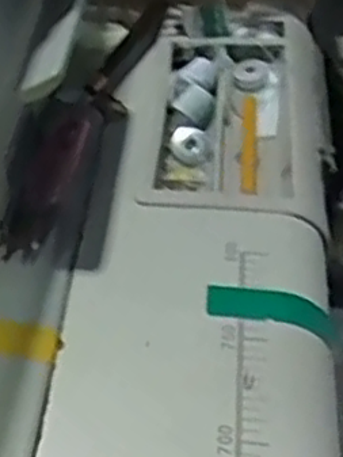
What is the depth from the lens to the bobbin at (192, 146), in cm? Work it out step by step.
Edges: (168, 146), (210, 146)
Real size across the line of sight ≈ 2.3 cm
Size in the image = 210 − 168 = 42 px
Focal length ≈ 840 px
Depth = focal length × real size / size in the image = 840 × 2.3 / 42 = 46.0 cm
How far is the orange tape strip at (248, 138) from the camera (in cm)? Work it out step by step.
Edges: (249, 96), (248, 194)
Real size across the line of sight ≈ 5.3 cm
Size in the image = √((249 − 248)² + (194 − 96)²) = 98 px
Depth = focal length × real size / size in the image = 840 × 5.3 / 98 = 45.4 cm
